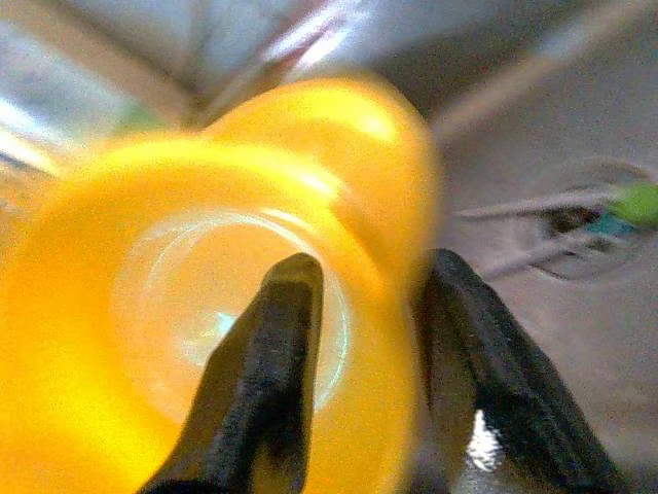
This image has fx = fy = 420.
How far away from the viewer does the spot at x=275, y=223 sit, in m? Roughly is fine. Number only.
0.11
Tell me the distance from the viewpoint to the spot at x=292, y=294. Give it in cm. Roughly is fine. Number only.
7
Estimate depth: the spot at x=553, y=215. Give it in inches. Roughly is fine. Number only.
11
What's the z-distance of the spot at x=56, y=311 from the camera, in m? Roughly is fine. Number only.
0.12
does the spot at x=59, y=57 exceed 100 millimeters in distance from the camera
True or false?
True.
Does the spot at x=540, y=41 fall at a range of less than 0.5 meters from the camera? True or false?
True.
